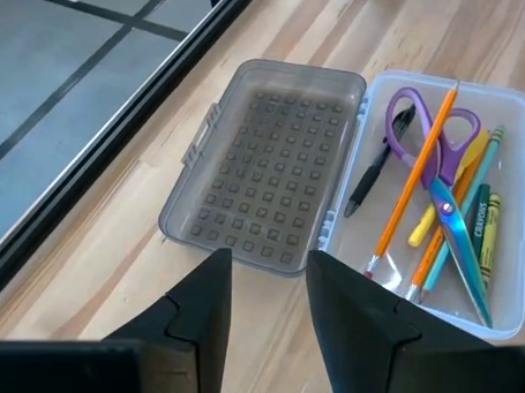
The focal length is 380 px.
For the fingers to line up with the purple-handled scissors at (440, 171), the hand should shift 6.0 in right.
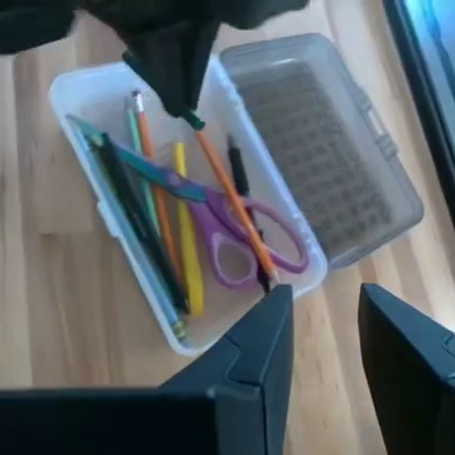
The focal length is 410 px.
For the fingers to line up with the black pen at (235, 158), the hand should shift 2.1 in left.
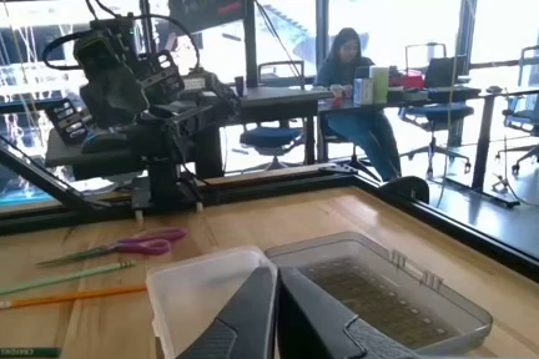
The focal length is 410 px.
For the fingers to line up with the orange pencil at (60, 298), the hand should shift 8.4 in left.
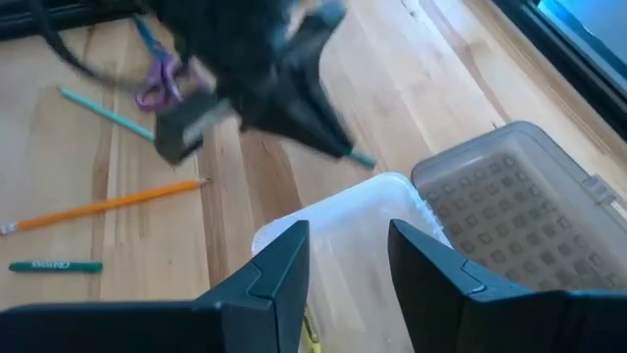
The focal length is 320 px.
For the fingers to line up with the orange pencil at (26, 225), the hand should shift 10.8 in left.
